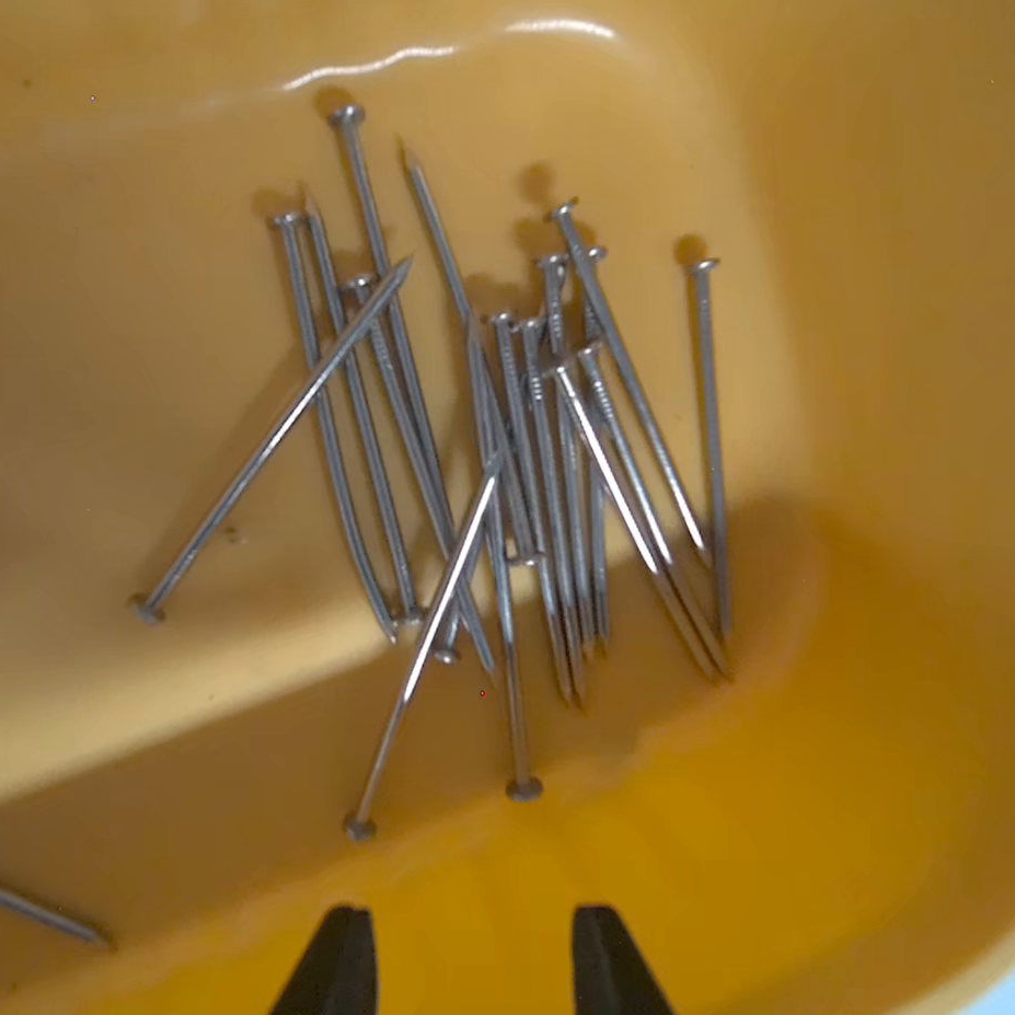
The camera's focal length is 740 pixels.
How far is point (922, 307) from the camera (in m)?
0.12
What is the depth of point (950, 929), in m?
0.10
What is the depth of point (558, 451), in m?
0.14
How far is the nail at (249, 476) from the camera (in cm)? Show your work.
Physical size ≈ 7.5 cm
Edges: (141, 617), (408, 273)
Size in the image = sqrt((408 - 141)^2 + (617 - 273)^2) = 435 px
Depth = focal length * physical size / size in the image = 740 * 7.5 / 435 = 12.8 cm
